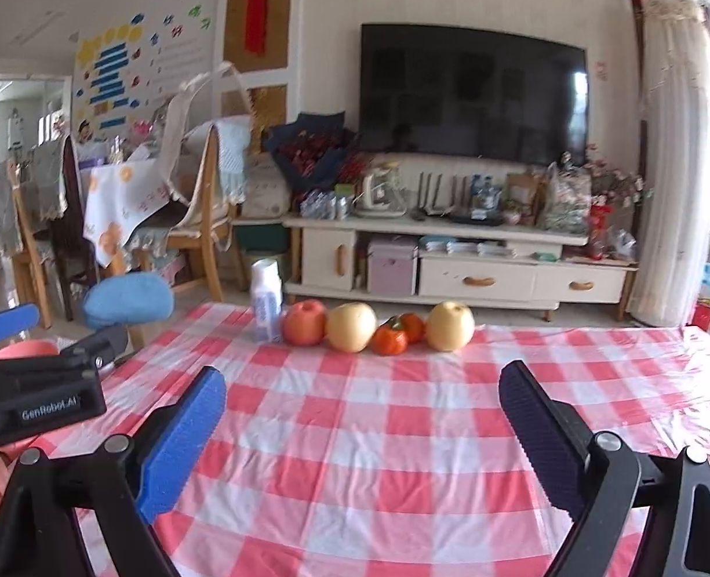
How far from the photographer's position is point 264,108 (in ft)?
5.603

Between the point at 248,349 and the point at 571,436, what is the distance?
550 millimetres

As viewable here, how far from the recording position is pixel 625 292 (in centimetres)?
145.6

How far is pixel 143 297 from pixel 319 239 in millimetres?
923

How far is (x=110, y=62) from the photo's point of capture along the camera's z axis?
1.721m

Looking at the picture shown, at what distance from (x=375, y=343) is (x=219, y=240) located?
4.440ft

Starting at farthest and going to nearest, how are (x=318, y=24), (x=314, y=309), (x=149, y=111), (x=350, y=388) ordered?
(x=149, y=111) > (x=318, y=24) > (x=314, y=309) > (x=350, y=388)

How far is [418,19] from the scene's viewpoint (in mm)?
1430

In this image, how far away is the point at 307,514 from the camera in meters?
0.288

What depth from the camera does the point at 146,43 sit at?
1.653 metres

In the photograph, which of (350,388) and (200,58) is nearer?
(350,388)

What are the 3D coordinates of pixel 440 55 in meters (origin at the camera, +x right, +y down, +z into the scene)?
(0.423, -1.144, 1.446)

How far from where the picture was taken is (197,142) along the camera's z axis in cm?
151.8

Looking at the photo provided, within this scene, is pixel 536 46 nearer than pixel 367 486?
No

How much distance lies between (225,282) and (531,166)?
180.8 cm

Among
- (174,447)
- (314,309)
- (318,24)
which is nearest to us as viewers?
(174,447)

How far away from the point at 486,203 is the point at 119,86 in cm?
252.7

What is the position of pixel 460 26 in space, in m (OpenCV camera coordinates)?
(0.531, -1.316, 1.375)

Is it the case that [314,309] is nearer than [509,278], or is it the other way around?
[314,309]

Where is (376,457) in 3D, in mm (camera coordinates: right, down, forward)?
(23, 187, 361)

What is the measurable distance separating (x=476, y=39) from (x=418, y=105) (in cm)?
48.7

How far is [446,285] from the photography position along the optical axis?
1.575m

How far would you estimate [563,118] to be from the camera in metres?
1.451
